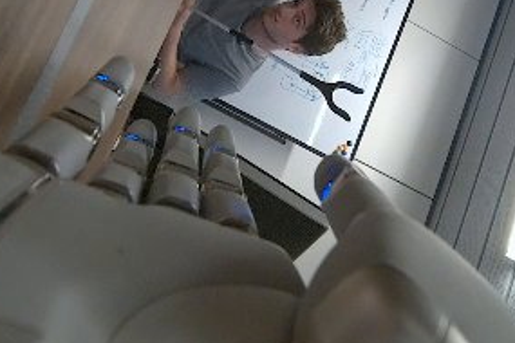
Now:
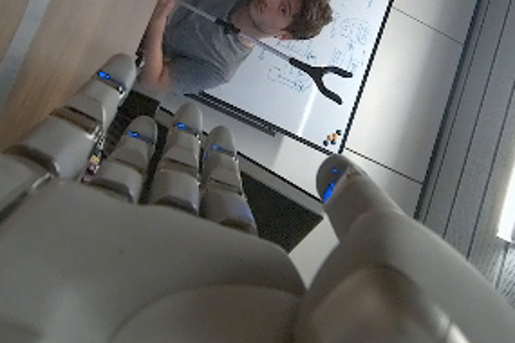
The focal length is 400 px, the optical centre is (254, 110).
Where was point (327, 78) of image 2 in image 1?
[339, 93]
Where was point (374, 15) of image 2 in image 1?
[389, 27]
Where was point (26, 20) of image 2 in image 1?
[63, 36]
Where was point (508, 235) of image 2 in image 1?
out of view
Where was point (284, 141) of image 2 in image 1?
[294, 150]
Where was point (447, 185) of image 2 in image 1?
[457, 201]
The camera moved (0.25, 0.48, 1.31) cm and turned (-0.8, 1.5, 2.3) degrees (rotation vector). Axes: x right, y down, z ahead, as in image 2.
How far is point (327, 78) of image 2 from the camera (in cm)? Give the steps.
Match in image 1: (339, 93)
Lens distortion: small
With the camera's turn undone = (339, 93) rotated by (0.8, -1.5, -2.3) degrees = (327, 84)
Parallax in y = 84 - 78 = 6 px, too small to triangulate
Estimated depth ≈ 211.3 cm
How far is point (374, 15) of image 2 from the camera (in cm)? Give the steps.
Match in image 1: (389, 27)
Lens distortion: small, but non-square pixels can throw off triangulation
Estimated depth ≈ 218.9 cm
